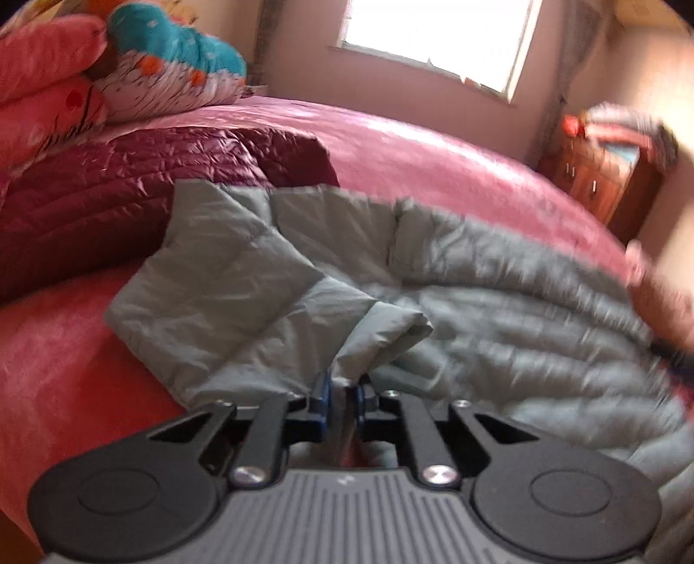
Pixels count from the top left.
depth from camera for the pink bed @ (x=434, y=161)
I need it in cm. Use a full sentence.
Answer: In camera coordinates, the pink bed @ (x=434, y=161) has a depth of 71.8 centimeters.
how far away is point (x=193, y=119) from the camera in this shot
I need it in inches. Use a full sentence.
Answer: In camera coordinates, point (x=193, y=119) has a depth of 26.7 inches.
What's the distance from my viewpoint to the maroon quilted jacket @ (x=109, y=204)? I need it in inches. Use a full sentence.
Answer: The maroon quilted jacket @ (x=109, y=204) sits 8.4 inches from the camera.
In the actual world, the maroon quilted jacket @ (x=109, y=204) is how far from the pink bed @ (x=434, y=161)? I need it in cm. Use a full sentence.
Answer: From the maroon quilted jacket @ (x=109, y=204) to the pink bed @ (x=434, y=161) it is 70.9 centimeters.
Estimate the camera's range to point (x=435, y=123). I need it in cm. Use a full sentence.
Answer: Point (x=435, y=123) appears at a camera distance of 205.1 centimeters.
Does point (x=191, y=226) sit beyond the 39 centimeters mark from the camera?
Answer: no
